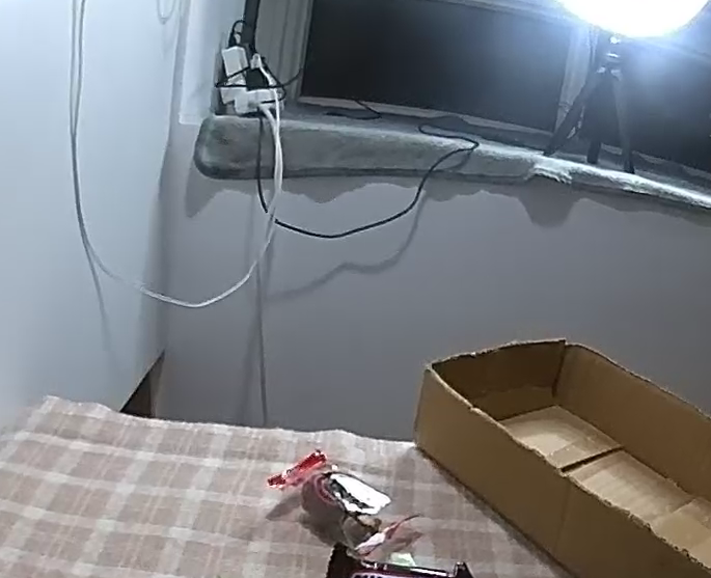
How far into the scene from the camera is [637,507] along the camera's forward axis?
1.319ft

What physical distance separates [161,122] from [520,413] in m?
0.552

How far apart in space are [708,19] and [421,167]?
1154 mm

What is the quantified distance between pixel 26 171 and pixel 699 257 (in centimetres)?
81.7

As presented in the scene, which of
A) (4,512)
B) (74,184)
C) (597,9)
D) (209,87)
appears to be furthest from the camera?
(209,87)

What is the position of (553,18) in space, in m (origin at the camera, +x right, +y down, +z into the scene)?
(0.460, -0.698, 1.439)

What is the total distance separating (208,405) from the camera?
90.8cm

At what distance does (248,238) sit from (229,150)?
12.0 centimetres

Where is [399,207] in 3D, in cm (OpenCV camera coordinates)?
(5.4, -10.6, 81.8)

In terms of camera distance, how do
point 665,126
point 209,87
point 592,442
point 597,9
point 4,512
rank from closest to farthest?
point 4,512 → point 592,442 → point 597,9 → point 209,87 → point 665,126

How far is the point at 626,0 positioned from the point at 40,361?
2.741 feet

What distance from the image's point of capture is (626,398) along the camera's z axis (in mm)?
482

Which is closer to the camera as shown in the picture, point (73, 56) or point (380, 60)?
point (73, 56)

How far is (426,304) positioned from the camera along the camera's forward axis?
2.789 feet

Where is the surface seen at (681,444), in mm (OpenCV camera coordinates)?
(251, 111, 436)

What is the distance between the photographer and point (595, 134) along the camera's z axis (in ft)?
2.752

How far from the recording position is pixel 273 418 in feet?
2.975

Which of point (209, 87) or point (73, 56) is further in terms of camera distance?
point (209, 87)

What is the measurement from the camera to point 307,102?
5.077ft

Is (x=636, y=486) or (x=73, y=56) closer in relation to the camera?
(x=636, y=486)

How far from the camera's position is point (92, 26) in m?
0.519

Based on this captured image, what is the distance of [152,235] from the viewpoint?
78.0cm

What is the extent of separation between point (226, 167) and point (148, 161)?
0.104 m
